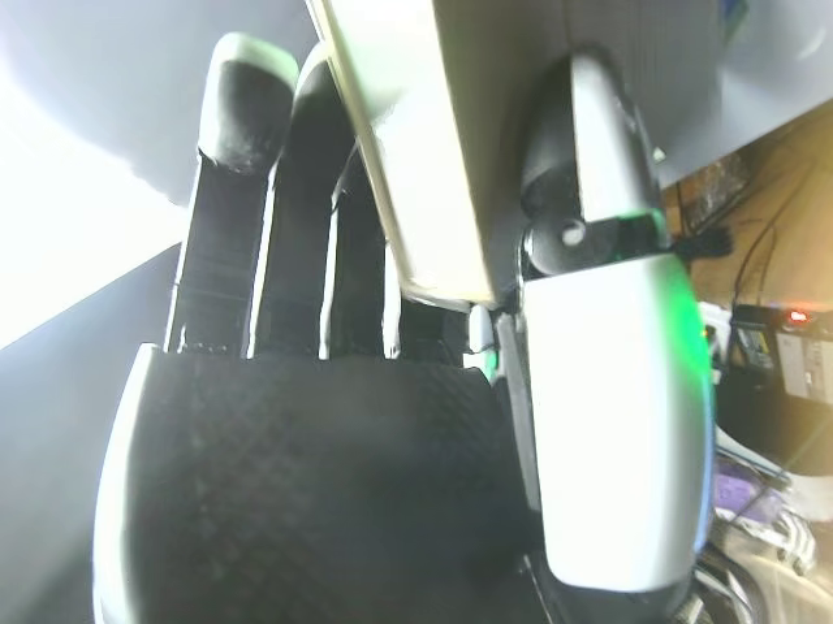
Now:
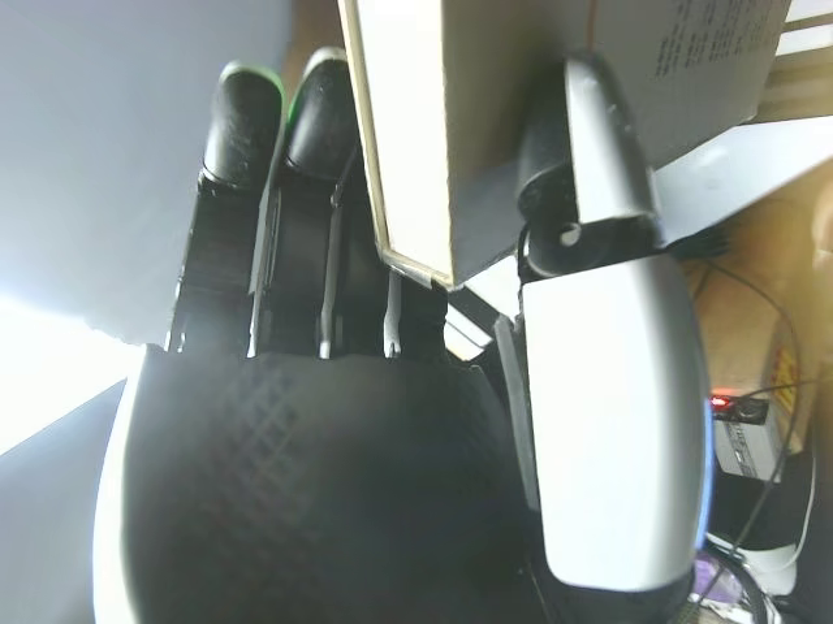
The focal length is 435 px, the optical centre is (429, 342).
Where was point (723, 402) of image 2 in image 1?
[804, 317]
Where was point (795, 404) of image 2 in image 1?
out of view
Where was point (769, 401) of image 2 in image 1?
out of view
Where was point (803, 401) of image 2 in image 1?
out of view
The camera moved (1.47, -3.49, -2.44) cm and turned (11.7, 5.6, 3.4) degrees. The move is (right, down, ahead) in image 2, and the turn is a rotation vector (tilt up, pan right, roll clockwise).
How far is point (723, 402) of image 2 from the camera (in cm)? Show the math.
Match in image 1: (804, 317)
Lens distortion: too large to triangulate
Depth ≈ 74.3 cm
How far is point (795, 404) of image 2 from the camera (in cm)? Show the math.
Match in image 1: out of view, so can't triangulate
Depth ≈ 73.8 cm
